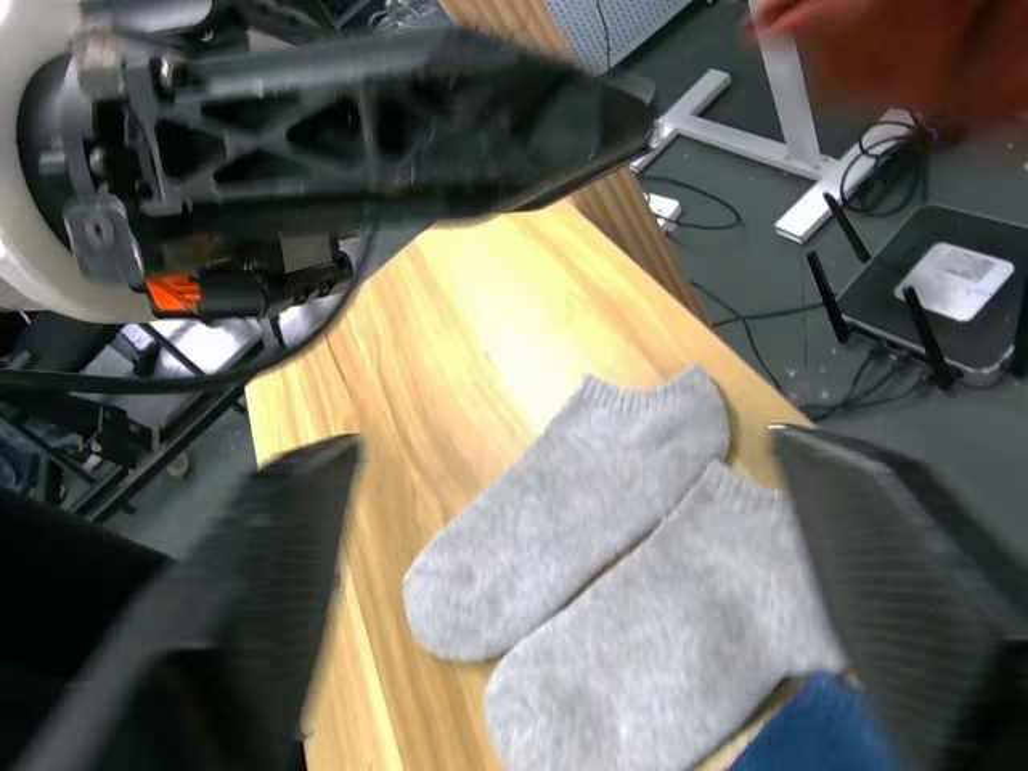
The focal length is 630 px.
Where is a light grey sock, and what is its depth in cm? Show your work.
Location: (612, 466)
Endpoints: (429, 650), (700, 370)
Size in the image = √((700 − 429)² + (650 − 370)²) = 390 px
True size ≈ 18.0 cm
Distance from the camera = focal length × true size ÷ size in the image = 630 × 18.0 ÷ 390 = 29.1 cm
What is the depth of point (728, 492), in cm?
24.8
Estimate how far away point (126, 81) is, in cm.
9.2
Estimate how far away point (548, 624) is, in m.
0.263
